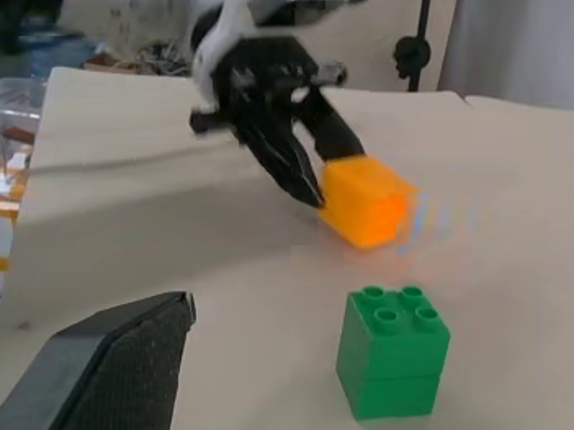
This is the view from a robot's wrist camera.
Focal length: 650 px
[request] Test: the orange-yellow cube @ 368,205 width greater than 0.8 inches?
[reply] Yes.
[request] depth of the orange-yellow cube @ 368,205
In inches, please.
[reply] 13.3 inches.
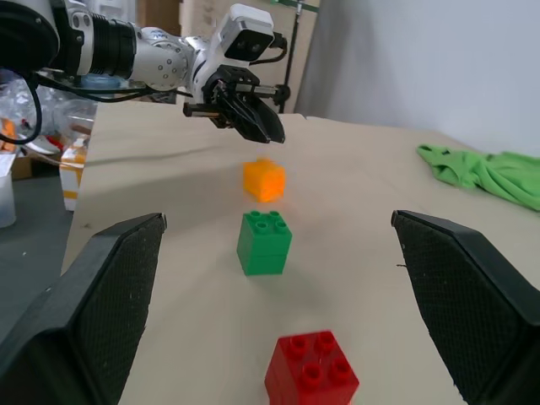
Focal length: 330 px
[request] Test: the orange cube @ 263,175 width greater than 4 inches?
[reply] No.
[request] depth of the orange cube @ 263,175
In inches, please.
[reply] 13.8 inches.
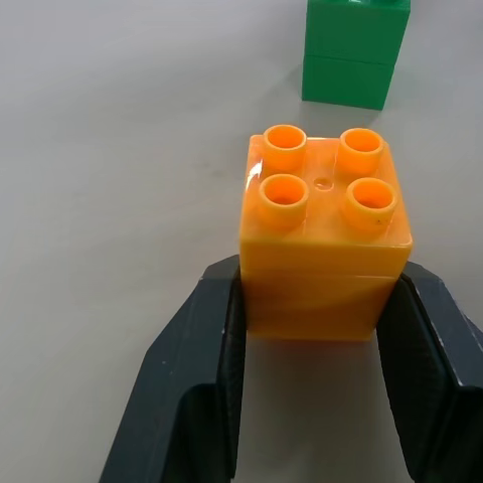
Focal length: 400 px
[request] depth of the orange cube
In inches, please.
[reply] 3.0 inches.
